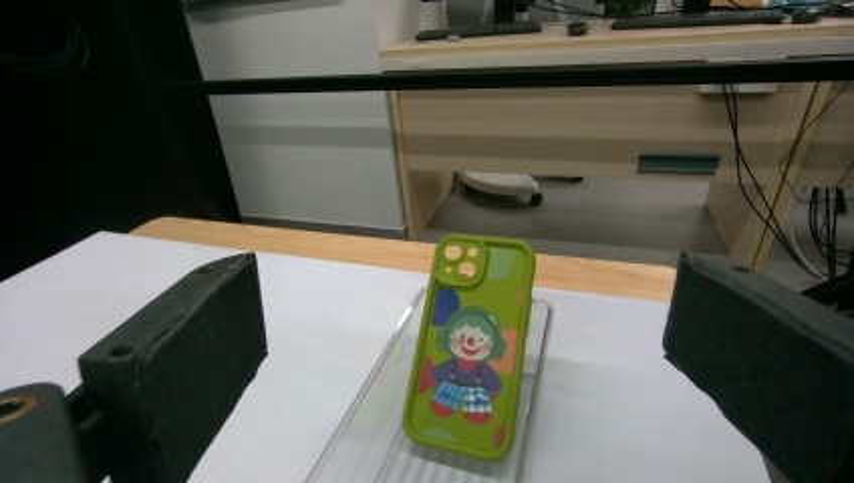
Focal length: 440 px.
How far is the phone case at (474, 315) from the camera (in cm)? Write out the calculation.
True size ≈ 14.7 cm
Edges: (455, 450), (485, 239)
Size in the image = sqrt((485 - 455)^2 + (450 - 239)^2) = 213 px
Distance = focal length * true size / size in the image = 440 * 14.7 / 213 = 30.4 cm
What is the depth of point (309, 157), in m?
1.720
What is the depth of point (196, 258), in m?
0.564
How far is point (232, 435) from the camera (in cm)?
32.3
